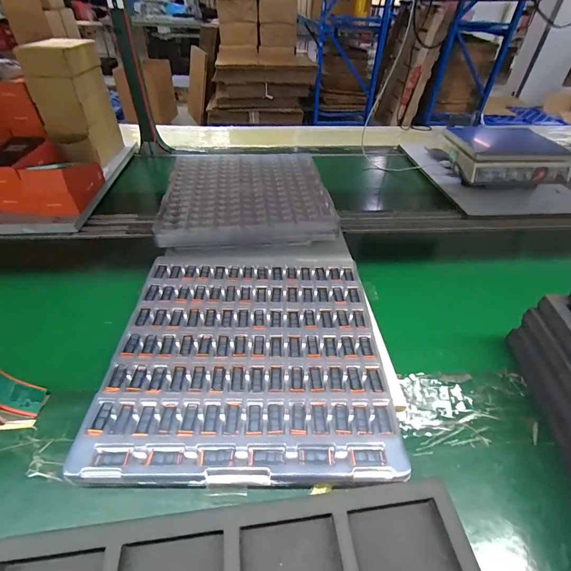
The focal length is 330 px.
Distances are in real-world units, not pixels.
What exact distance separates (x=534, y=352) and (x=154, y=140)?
3.844 feet

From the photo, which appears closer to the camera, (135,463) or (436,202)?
(135,463)

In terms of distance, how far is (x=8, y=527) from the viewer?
1.195ft

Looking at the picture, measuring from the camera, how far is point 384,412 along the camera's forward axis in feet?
1.41

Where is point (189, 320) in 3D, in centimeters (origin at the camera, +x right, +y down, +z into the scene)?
(-15.7, 5.7, 53.1)

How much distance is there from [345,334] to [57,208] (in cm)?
71.3

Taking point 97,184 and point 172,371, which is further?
point 97,184

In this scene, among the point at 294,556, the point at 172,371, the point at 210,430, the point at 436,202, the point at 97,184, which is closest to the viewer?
the point at 294,556

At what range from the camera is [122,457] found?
386mm

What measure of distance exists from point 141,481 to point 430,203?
3.422ft

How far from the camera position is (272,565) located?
13.24 inches

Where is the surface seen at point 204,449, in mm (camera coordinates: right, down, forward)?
(-97, 195, 388)

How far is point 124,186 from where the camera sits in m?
1.12

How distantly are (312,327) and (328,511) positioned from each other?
0.25 metres

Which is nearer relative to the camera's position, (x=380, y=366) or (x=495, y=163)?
(x=380, y=366)

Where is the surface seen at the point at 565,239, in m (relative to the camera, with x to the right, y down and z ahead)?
(1.497, -0.247, 1.745)

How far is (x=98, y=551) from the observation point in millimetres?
327

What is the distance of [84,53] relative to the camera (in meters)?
0.92

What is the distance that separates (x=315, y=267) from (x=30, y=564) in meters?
0.55

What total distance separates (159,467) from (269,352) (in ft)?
0.65

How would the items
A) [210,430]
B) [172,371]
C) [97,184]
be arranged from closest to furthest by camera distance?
[210,430]
[172,371]
[97,184]

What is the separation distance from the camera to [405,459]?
384 mm

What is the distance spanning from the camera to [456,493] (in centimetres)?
39.8
